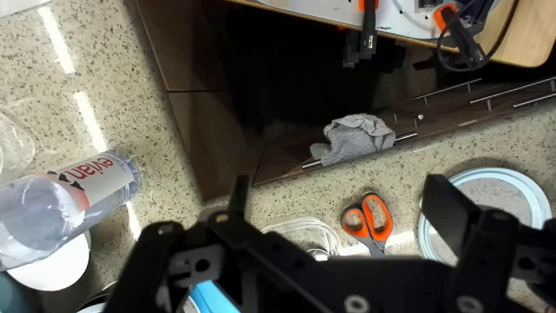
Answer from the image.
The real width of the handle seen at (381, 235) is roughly 3.5 cm.
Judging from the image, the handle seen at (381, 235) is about 7.5 cm long.
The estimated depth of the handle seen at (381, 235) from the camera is 46.5 cm.
